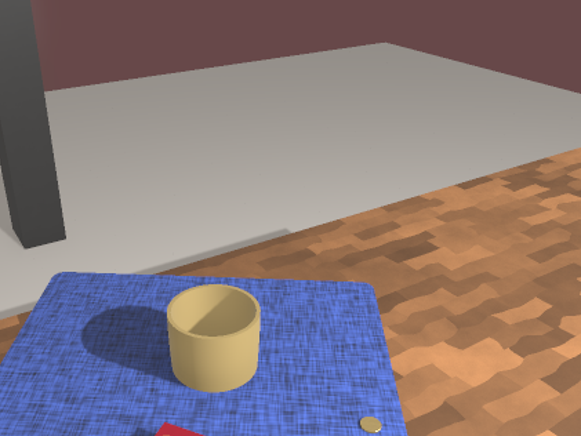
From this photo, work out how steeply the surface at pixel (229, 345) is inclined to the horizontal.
90 degrees
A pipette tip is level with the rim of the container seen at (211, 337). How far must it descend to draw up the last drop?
3 in
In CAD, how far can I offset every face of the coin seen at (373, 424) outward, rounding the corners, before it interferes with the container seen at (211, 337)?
5 in
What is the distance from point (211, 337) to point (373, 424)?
7 in
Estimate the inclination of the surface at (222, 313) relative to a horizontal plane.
88 degrees
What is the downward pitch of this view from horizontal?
27 degrees
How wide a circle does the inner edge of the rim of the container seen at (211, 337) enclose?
4 in
